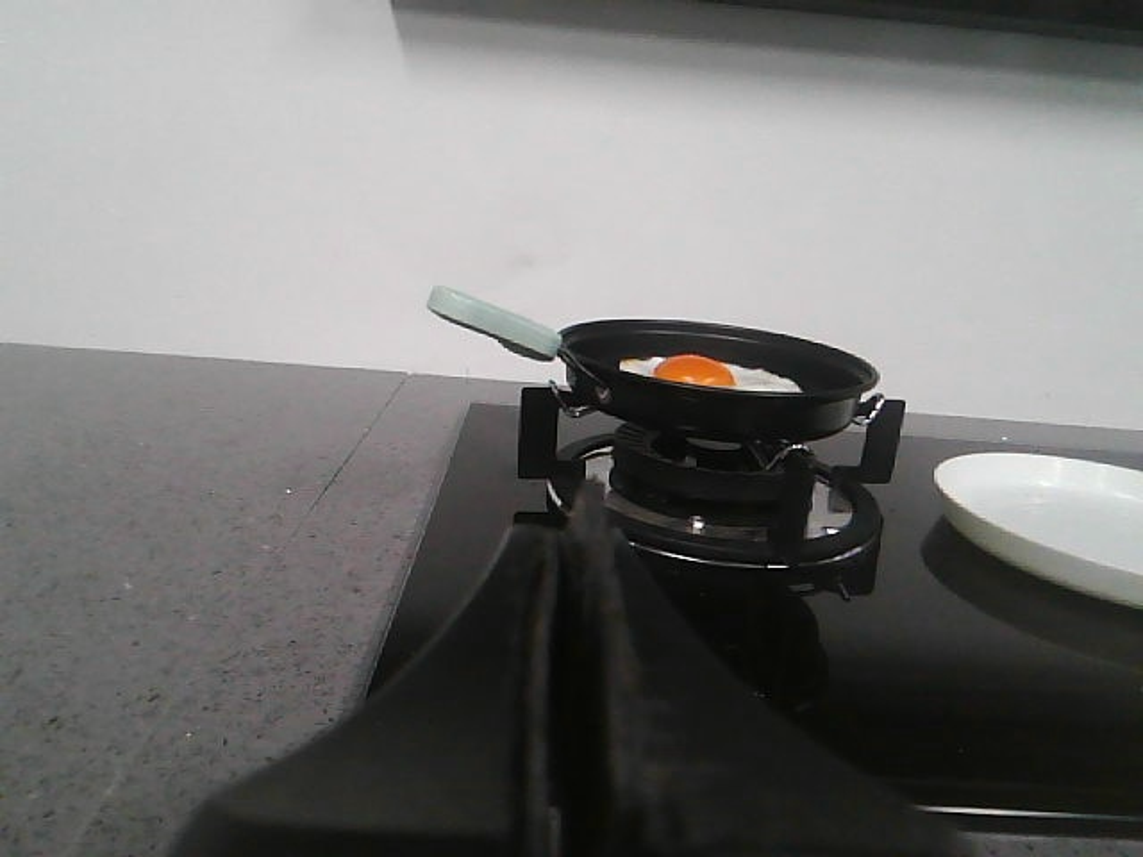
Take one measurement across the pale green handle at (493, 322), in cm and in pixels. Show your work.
True span ~ 6.0 cm
Endpoints: (431, 296), (557, 350)
Apparent span = sqrt((557 - 431)**2 + (350 - 296)**2) = 137 px
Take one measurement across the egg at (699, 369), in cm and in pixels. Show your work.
True span ~ 9.4 cm
Endpoints: (620, 361), (792, 380)
Apparent span = sqrt((792 - 620)**2 + (380 - 361)**2) = 173 px
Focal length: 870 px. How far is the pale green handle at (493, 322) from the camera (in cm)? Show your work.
Distance from the camera = focal length * true span / apparent span = 870 * 6.0 / 137 = 38.1 cm
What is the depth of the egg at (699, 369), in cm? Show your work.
Distance from the camera = focal length * true span / apparent span = 870 * 9.4 / 173 = 47.3 cm
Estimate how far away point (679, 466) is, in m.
0.434
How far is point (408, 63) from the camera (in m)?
0.683
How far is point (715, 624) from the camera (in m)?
0.356
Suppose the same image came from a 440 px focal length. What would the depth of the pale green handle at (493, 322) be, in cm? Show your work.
Distance from the camera = focal length * true span / apparent span = 440 * 6.0 / 137 = 19.3 cm
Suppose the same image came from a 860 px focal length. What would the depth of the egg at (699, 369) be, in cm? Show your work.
Distance from the camera = focal length * true span / apparent span = 860 * 9.4 / 173 = 46.7 cm
